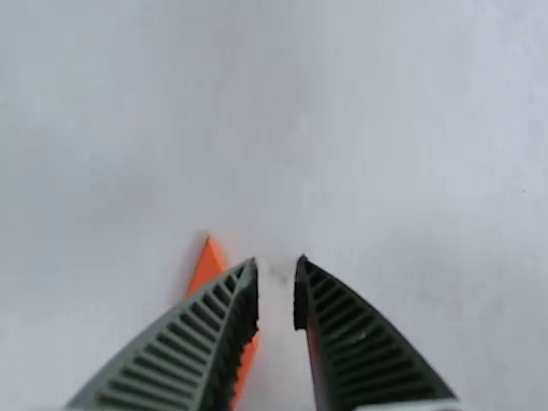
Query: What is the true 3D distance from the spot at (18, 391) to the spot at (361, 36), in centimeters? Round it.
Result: 22 cm
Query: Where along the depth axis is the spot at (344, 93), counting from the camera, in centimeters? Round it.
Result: 19 cm
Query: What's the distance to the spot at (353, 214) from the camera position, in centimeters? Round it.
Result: 19 cm
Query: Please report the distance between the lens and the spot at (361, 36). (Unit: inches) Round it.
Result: 7 in
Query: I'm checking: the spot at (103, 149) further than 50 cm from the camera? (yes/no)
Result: no
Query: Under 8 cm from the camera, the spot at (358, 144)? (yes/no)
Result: no
